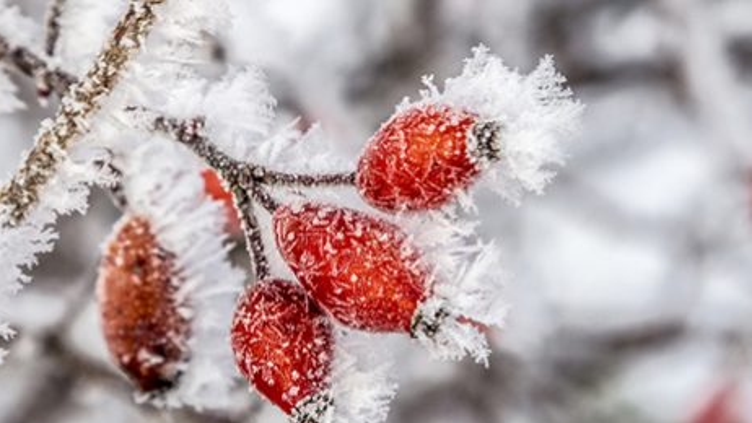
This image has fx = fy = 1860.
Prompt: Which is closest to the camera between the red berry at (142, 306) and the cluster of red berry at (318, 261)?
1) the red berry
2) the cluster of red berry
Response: 2)

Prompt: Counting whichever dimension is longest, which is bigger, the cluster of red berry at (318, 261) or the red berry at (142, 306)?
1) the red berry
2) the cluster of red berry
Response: 2)

